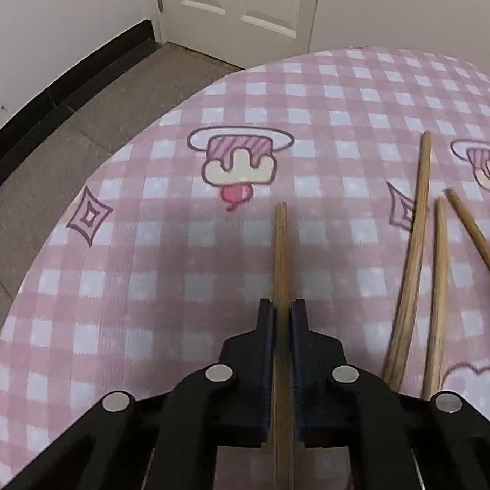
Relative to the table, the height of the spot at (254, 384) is four centimetres.
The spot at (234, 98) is zero centimetres above the table.
